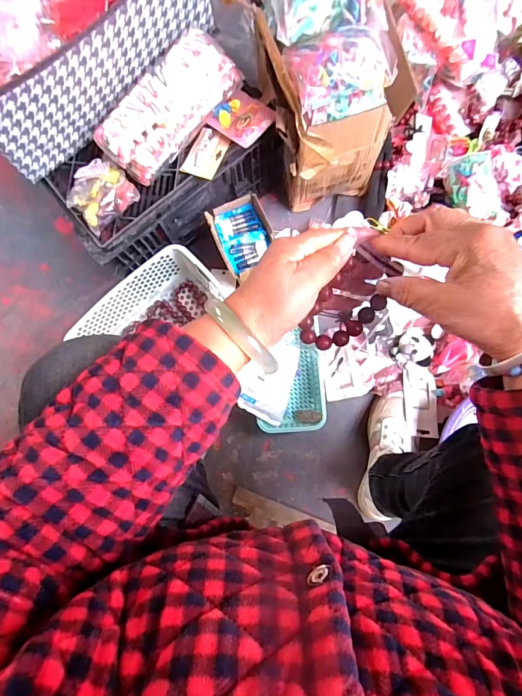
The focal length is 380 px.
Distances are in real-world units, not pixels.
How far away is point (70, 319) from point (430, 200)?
777 millimetres

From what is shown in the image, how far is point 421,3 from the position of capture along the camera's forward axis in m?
0.757

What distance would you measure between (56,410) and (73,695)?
159 millimetres

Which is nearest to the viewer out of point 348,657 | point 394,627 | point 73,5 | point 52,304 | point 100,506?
point 348,657

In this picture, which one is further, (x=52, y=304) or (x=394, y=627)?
(x=52, y=304)

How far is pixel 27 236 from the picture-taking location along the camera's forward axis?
2.765 ft

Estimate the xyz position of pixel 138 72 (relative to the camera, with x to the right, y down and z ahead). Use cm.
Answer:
(-18.8, -42.2, 59.7)

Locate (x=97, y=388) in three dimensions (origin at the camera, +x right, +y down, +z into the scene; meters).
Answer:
(-0.110, 0.028, 0.255)

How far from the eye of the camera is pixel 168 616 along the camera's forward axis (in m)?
0.186

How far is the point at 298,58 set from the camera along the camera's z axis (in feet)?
1.759

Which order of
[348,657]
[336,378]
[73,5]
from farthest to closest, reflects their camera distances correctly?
[336,378], [73,5], [348,657]

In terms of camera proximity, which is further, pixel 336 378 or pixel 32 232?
pixel 32 232

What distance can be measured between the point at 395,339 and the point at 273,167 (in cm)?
41.6

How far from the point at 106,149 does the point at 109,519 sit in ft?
1.775

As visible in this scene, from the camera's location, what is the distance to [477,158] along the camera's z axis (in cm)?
73.6

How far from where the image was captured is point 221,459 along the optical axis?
0.759 m

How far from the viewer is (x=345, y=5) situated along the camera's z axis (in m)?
0.507

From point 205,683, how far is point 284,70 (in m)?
0.650

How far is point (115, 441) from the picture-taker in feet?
0.794

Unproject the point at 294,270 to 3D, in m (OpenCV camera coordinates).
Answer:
(0.024, -0.054, 0.268)

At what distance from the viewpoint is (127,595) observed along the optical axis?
0.208 m

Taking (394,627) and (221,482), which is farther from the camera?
(221,482)

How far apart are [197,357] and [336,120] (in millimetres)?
486
